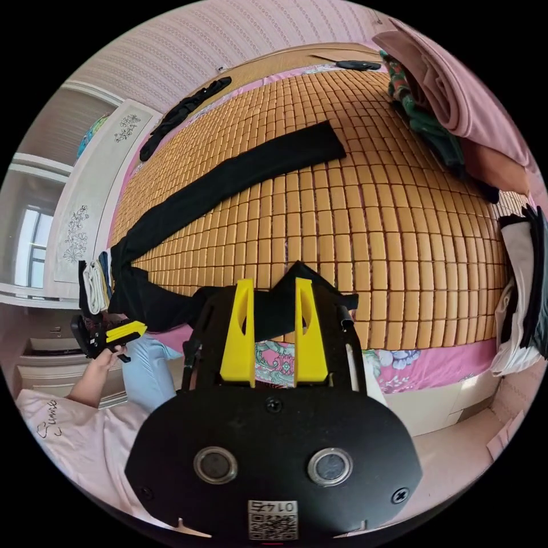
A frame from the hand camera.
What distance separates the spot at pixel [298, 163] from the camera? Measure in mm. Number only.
224
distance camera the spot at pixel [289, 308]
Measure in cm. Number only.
21.5
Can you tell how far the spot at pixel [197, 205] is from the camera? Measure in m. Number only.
0.311
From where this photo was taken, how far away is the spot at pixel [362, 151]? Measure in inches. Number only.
7.6
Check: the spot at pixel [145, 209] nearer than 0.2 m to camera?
No.
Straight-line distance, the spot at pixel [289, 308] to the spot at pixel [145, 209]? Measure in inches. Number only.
26.0
